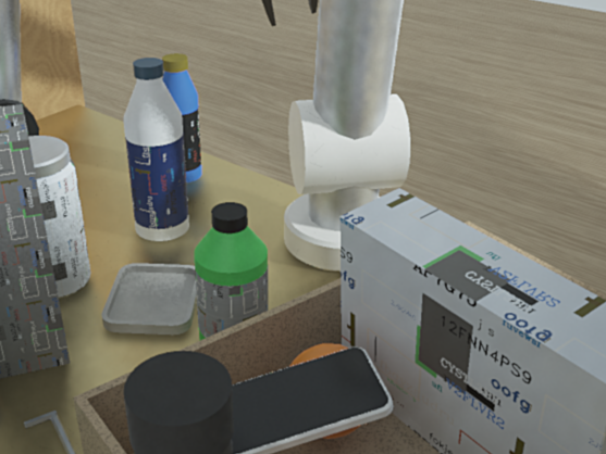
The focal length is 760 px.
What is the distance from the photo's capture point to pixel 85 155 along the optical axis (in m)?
1.004

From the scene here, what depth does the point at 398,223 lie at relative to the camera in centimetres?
55.6

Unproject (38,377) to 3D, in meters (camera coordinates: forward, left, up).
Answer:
(0.640, 0.226, -0.129)

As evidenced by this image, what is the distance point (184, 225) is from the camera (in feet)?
2.751

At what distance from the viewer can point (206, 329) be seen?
26.08 inches

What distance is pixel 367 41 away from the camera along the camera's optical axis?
665 mm

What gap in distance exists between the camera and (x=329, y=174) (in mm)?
737

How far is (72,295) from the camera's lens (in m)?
0.740

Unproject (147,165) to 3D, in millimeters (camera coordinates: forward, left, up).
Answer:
(781, 161, 64)

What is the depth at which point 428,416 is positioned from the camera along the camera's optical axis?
1.885 ft

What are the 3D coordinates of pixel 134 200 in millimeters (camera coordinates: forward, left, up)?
(816, 182, 29)

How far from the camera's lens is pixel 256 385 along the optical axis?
0.541 metres
